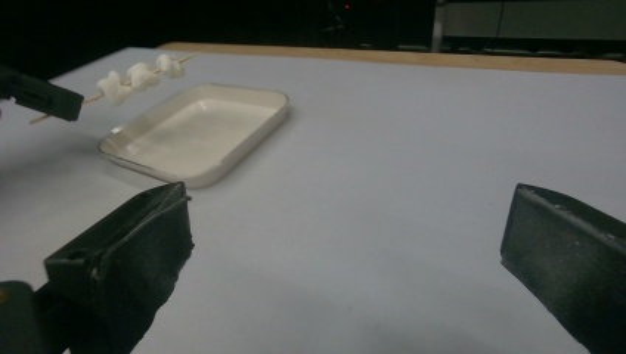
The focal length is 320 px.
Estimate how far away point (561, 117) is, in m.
0.274
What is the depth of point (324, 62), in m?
0.445
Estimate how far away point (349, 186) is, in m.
0.242
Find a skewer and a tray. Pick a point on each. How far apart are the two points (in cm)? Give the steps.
Skewer: at (139, 75), depth ~ 28.2 cm
Tray: at (244, 151), depth ~ 27.8 cm
Difference across the image ~ 11.5 cm
Depth difference = 28.2 - 27.8 = 0.4 cm
Straight-line distance = sqrt(difference across the image**2 + depth difference**2) = sqrt(11.5**2 + 0.4**2) = 11.5 cm
